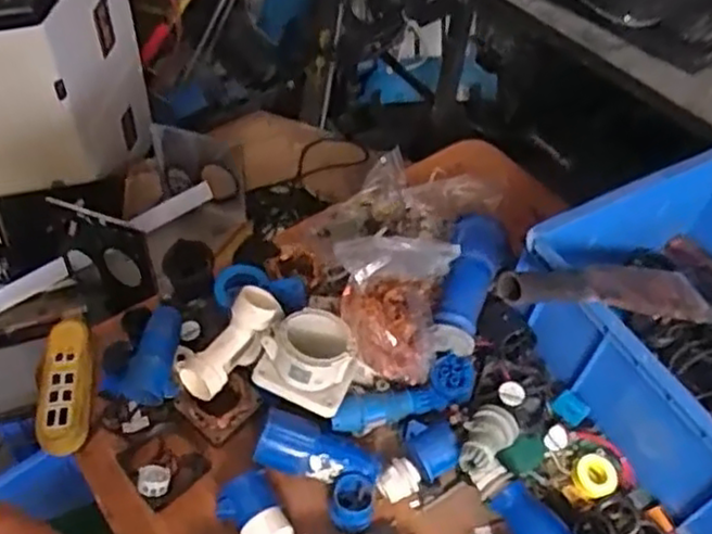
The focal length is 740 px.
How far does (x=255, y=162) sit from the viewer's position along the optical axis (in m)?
1.548

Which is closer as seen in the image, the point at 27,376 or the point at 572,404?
the point at 572,404

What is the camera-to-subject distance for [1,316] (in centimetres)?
126.0

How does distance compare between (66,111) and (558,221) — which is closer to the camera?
(558,221)

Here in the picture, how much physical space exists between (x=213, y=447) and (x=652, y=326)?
56.2cm

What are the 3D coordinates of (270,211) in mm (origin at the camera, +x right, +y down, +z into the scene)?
(-180, -114, 1500)

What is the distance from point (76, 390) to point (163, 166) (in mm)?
681

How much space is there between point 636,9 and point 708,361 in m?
0.473

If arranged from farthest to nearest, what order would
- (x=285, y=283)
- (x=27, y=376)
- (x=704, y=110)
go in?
(x=27, y=376)
(x=704, y=110)
(x=285, y=283)

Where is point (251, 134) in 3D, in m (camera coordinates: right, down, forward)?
(-0.233, -0.289, 1.589)

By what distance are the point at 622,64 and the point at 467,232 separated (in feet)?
1.217

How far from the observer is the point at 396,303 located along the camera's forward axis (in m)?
0.847

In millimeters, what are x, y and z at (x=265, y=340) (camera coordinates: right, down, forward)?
(-110, 87, 861)

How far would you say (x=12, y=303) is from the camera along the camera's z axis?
1.259 meters

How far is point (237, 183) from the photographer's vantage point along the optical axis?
57.28 inches

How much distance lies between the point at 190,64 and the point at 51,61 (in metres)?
0.679

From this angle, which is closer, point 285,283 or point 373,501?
point 373,501

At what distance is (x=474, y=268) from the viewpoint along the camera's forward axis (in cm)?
96.8

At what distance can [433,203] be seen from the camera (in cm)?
112.9

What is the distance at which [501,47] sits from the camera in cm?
193.9

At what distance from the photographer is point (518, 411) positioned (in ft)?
2.947

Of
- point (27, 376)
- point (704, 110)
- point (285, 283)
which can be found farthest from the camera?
point (27, 376)

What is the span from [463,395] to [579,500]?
0.172 metres
